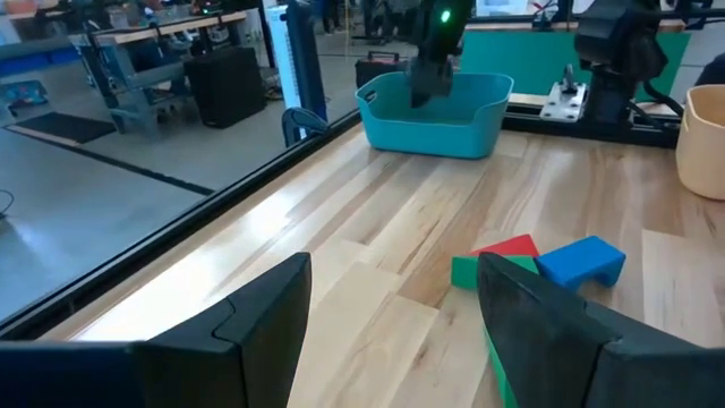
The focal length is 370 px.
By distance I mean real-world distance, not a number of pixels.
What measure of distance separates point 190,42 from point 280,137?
1.47 m

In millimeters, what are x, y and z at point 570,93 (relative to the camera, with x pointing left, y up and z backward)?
(-343, 190, -608)

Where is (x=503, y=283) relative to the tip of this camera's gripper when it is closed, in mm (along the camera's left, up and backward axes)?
(-24, 0, 20)

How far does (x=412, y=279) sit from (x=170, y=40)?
3866mm

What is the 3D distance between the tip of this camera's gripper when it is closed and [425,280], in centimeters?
21.1

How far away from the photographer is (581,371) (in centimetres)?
6.4

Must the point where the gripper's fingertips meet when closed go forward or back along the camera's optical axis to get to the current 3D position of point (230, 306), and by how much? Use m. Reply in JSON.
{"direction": "back", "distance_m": 0.040}

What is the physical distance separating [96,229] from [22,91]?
354.9 centimetres

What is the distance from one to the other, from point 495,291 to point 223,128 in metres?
3.54

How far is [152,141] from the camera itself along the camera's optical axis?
10.608 feet

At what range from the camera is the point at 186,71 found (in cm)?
323.2

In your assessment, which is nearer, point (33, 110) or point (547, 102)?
point (547, 102)

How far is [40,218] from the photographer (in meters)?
2.27

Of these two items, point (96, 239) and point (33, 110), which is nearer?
point (96, 239)

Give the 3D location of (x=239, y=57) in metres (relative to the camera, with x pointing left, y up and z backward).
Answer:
(1.127, 1.351, -3.291)

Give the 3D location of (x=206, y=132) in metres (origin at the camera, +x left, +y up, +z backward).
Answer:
(1.422, 0.678, -3.294)

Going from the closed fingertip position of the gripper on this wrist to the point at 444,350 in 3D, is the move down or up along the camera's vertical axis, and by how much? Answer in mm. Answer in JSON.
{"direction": "down", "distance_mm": 80}

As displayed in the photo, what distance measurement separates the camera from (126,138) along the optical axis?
334.5 cm

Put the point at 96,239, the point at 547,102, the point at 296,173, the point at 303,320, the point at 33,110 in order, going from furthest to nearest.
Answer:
1. the point at 33,110
2. the point at 96,239
3. the point at 547,102
4. the point at 296,173
5. the point at 303,320

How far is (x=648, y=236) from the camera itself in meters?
0.33

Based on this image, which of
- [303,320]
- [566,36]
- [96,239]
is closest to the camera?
[303,320]

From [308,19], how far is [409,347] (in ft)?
6.67

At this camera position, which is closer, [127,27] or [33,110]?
[127,27]

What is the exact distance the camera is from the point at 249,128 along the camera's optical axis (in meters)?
3.23

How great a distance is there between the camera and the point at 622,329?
6.3 cm

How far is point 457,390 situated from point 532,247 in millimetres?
131

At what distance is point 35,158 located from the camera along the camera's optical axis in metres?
3.15
